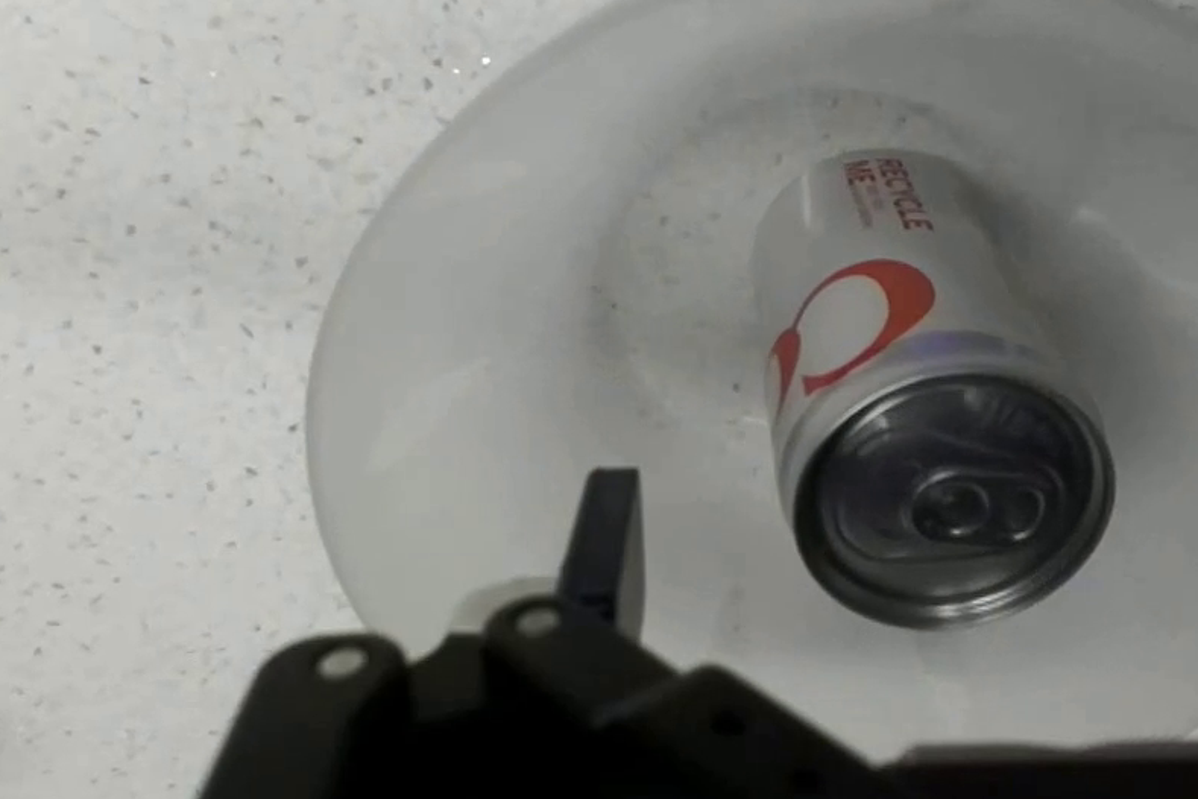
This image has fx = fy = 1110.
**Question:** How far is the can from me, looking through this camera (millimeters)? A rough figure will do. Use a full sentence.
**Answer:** The camera depth at the can is 178 millimeters.

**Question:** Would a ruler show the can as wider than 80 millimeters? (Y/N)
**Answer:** N

